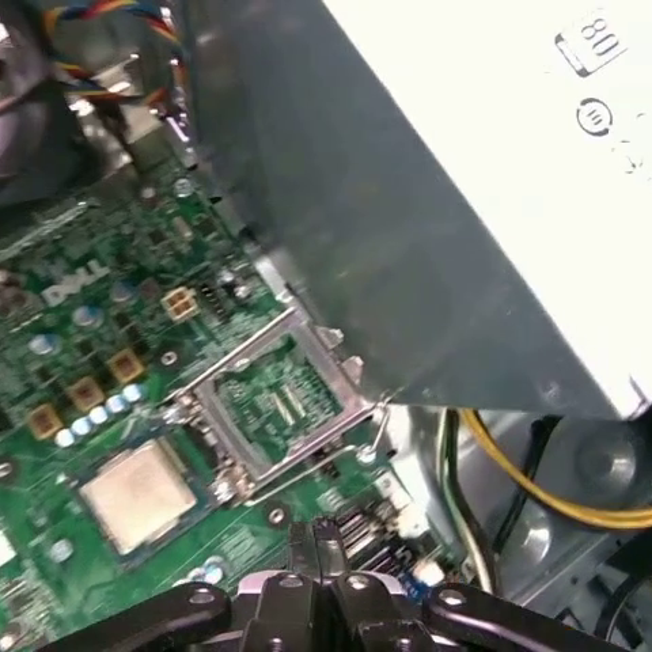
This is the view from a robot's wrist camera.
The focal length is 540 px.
What's the grasp width for the chip at column 139, row 496?
3.4 cm
i need the depth for the green motherboard at column 27, row 433
20.6 cm
